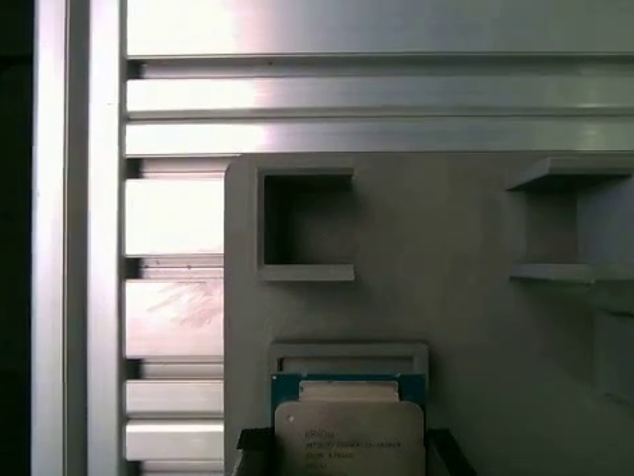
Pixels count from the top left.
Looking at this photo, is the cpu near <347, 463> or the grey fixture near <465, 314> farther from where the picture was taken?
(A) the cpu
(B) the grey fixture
B

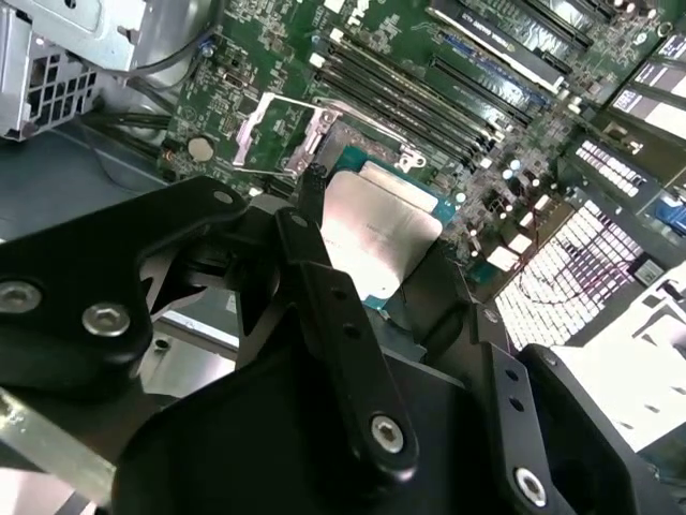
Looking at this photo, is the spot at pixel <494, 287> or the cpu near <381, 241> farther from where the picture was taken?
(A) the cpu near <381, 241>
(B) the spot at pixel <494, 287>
B

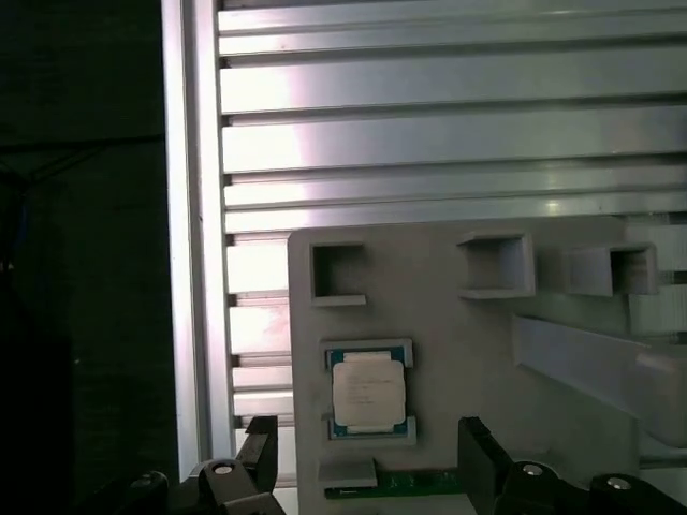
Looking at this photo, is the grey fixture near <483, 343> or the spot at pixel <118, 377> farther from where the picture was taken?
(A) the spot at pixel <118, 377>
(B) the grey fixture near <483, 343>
A

